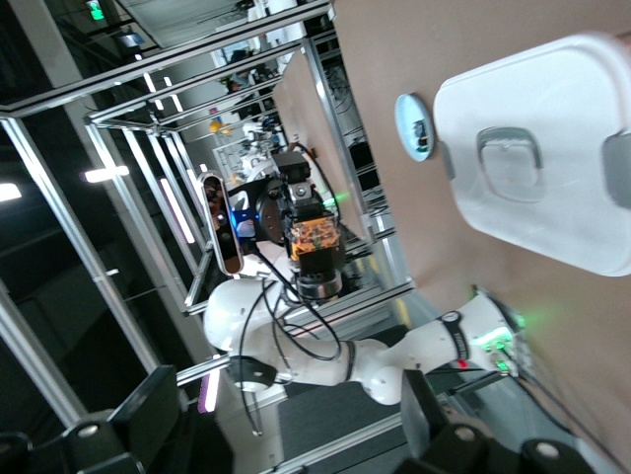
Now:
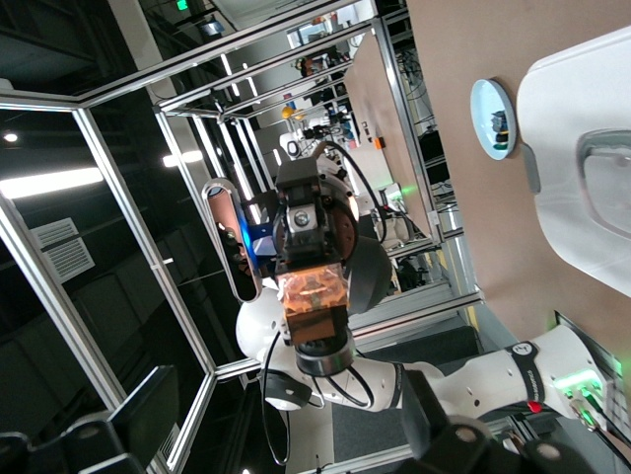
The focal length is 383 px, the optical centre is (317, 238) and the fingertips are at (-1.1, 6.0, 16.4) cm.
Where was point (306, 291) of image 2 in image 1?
[311, 236]
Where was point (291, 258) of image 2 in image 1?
[299, 214]
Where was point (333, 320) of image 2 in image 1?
[328, 258]
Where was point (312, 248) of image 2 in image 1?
[313, 207]
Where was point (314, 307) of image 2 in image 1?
[316, 248]
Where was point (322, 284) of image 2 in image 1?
[322, 231]
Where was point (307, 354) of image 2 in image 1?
[309, 283]
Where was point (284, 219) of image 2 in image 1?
[286, 192]
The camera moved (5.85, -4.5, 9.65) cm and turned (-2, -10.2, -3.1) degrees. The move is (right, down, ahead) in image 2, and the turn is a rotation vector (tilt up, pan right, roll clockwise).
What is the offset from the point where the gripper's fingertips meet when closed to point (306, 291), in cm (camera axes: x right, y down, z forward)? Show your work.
In image 1: (311, 236)
Lens distortion: small
Without the rotation = (311, 236) rotated by (2, 10.2, 3.1) degrees = (380, 224)
Shift in x = 380 - 306 = 74 px
Pixels from centre = 380 - 317 = 63 px
Depth = (focal length * move right - pixels from centre * move ahead) / shift = (383 * 5.85 - 63 * 9.65) / 74 = (2240.55 - 607.95) / 74 = 1632.6 / 74 = 22.1 cm
Right of the camera = (x - centre x) * depth / focal length = (306 - 317) * 22.1 / 383 = -0.6 cm
Down from the camera = (y - centre y) * depth / focal length = (291 - 238) * 22.1 / 383 = 3.1 cm
Offset = (right, down, depth) - fingertips = (-0.6, 3.1, 22.1) - (-1.1, 6.0, 16.4) = (0.5, -2.9, 5.7) cm
Would closing now pinch that exact spot? no
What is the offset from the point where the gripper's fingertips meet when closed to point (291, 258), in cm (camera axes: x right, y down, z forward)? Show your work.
In image 1: (299, 214)
Lens distortion: small
Without the rotation = (299, 214) rotated by (2, 10.2, 3.1) degrees = (369, 201)
Shift in x = 369 - 291 = 78 px
Pixels from centre = 369 - 317 = 52 px
Depth = (focal length * move right - pixels from centre * move ahead) / shift = (383 * 5.85 - 52 * 9.65) / 78 = (2240.55 - 501.8) / 78 = 1738.75 / 78 = 22.3 cm
Right of the camera = (x - centre x) * depth / focal length = (291 - 317) * 22.3 / 383 = -1.5 cm
Down from the camera = (y - centre y) * depth / focal length = (258 - 238) * 22.3 / 383 = 1.2 cm
Offset = (right, down, depth) - fingertips = (-1.5, 1.2, 22.3) - (-1.1, 6.0, 16.4) = (-0.4, -4.8, 5.9) cm
Would closing now pinch that exact spot? no
